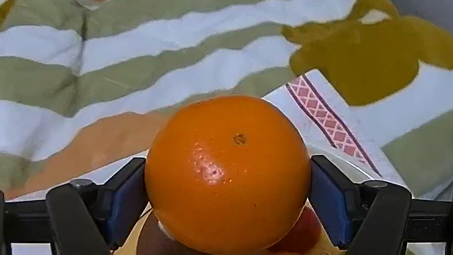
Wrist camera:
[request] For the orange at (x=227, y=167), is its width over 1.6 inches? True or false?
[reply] true
